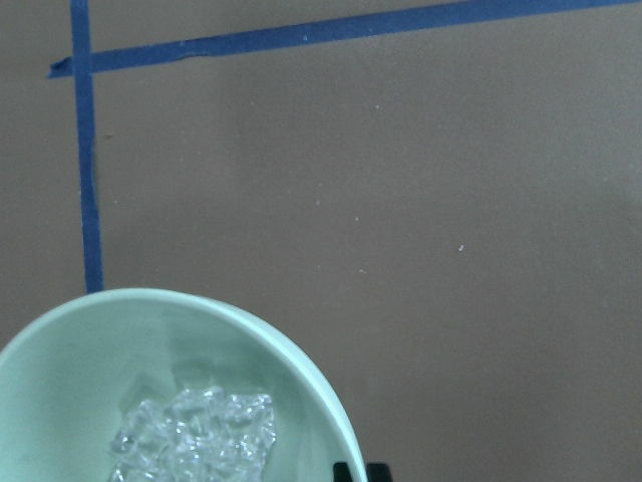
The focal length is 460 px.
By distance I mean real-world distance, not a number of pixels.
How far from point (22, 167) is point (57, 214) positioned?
0.103 ft

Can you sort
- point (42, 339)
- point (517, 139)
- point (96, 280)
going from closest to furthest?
point (42, 339) → point (517, 139) → point (96, 280)

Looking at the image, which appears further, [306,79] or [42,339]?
[306,79]

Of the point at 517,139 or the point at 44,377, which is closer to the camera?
the point at 44,377

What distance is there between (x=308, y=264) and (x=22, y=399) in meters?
0.125

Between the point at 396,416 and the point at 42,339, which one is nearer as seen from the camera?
the point at 42,339

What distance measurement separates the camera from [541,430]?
20.2 cm

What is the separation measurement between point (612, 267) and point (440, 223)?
0.074 meters

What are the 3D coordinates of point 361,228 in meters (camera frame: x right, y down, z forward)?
(0.018, -0.005, 0.213)

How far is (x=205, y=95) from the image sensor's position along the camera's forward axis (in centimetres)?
22.3

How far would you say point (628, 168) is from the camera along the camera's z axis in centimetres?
19.7

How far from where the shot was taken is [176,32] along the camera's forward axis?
22.5cm

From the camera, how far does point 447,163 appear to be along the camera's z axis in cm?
20.7

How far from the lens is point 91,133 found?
23.1 cm

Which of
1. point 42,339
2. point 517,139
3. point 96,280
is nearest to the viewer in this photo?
point 42,339

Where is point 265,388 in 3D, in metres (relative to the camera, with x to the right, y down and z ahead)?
(-0.023, 0.060, 0.187)

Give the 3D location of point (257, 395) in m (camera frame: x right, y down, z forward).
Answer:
(-0.026, 0.062, 0.186)

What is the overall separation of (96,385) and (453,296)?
15.3 cm

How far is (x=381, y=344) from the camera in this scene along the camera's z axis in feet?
0.693

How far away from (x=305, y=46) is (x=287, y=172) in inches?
2.32

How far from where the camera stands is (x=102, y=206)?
0.756ft

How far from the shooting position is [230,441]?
0.598 feet

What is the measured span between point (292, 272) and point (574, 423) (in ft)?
0.459
